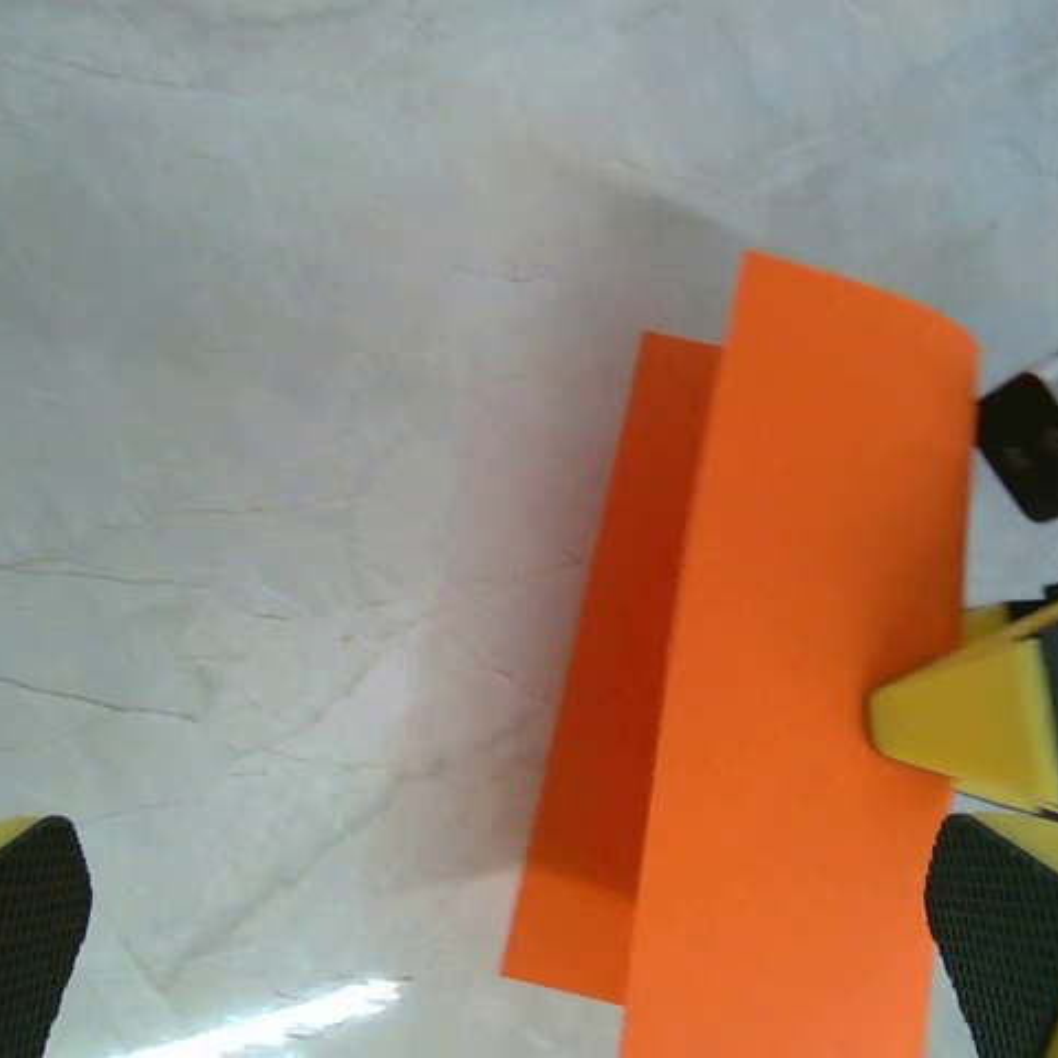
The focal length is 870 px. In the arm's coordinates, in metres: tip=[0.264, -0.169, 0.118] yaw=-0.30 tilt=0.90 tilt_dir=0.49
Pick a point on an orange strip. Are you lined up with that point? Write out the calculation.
Orange strip: at (569, 937)
Going straight down, the gripper lands at: (153, 765)
Offset right in the picture ≈ 0.113 m
Offset up in the picture ≈ -0.055 m
Picture right, in the arm's axes = (cos(yaw), sin(yaw)) = (cos(-0.30), sin(-0.30)) = (0.955, -0.296)
Picture up, in the arm's axes = (-sin(yaw), cos(yaw)) = (0.296, 0.955)
Move = offset right × picture right + offset up × picture up = 0.113 × (0.955, -0.296) + (-0.055) × (0.296, 0.955) = (0.092, -0.086) m
Target = tip + move = (0.264, -0.169) + (0.092, -0.086) = (0.356, -0.255) m
Length of the move = √(0.092² + (-0.086)²) = 0.126 m
Lined up (within 0.02 m)? 0.126 ≥ 0.02, so no
